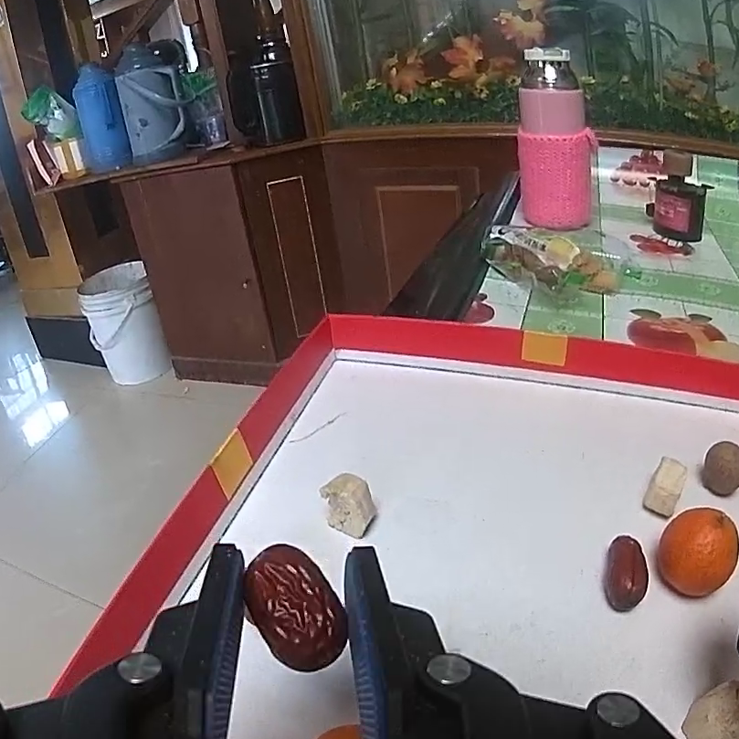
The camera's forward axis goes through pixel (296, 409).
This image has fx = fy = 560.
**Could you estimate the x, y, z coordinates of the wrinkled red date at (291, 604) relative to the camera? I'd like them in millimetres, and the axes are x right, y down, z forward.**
(-1, 40, 115)

